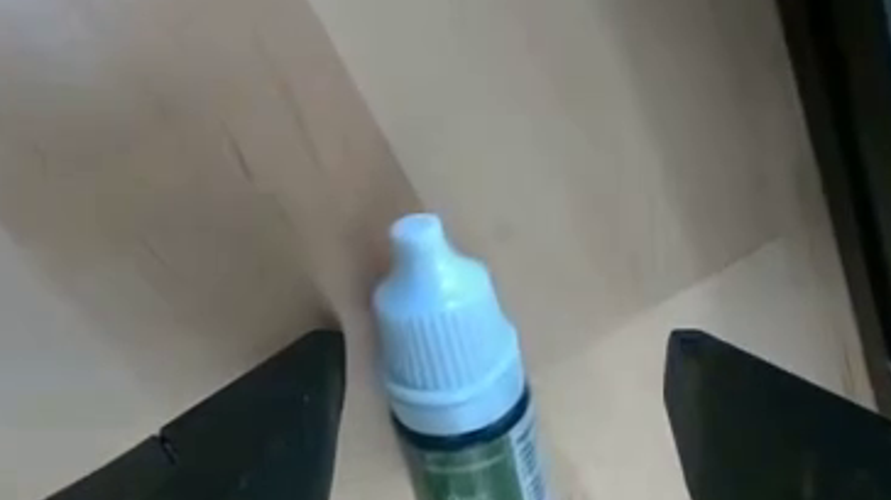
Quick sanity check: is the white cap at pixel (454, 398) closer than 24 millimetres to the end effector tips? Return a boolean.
true

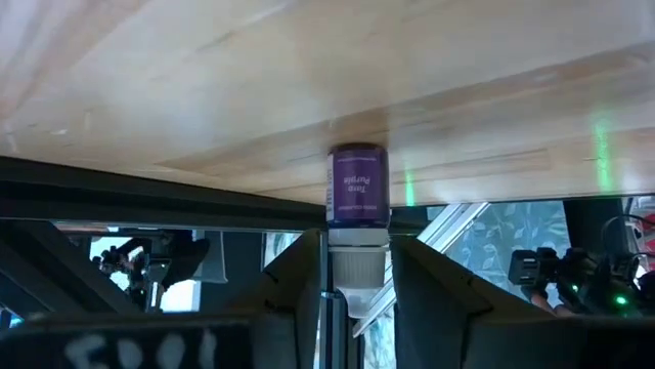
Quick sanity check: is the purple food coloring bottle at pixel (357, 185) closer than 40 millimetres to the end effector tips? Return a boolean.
true

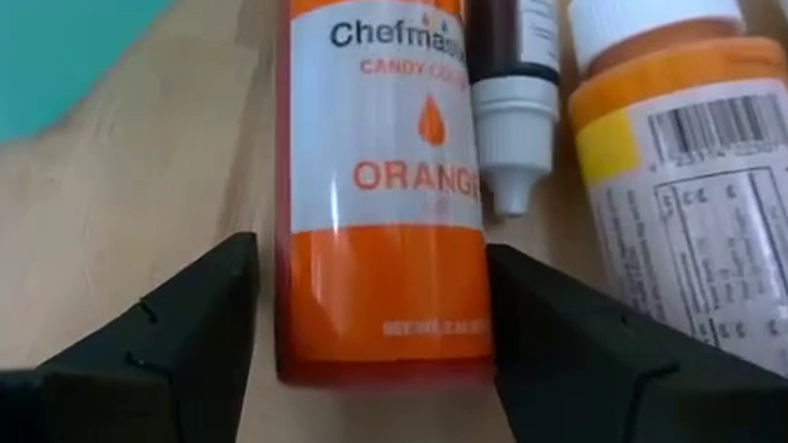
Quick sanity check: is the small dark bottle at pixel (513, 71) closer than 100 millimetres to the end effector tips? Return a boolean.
true

